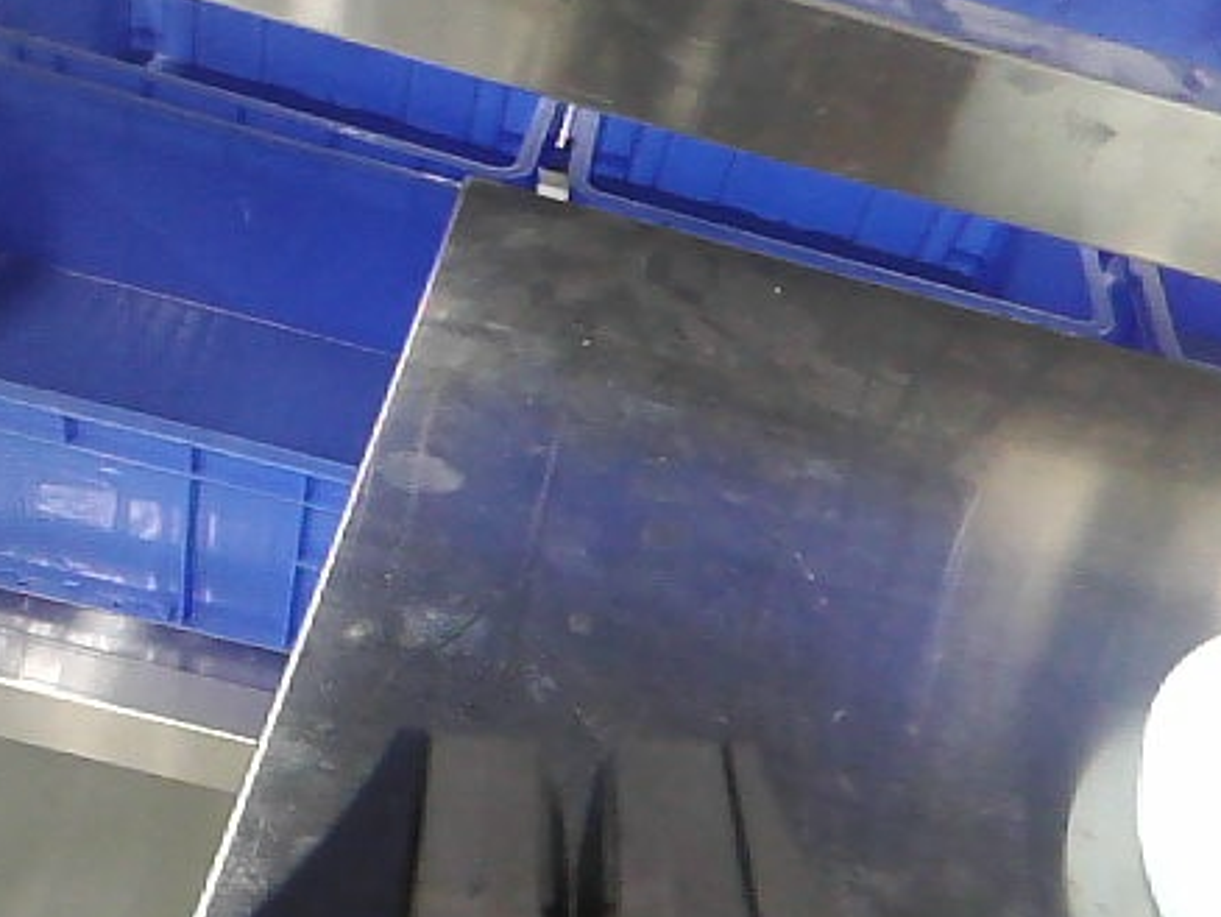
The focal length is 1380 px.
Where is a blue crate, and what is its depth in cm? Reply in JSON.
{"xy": [57, 338], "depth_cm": 102.4}
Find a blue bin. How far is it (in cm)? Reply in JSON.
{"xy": [807, 216], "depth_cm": 113.4}
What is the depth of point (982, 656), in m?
0.408
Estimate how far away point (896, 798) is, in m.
0.363
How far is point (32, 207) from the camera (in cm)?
104.1
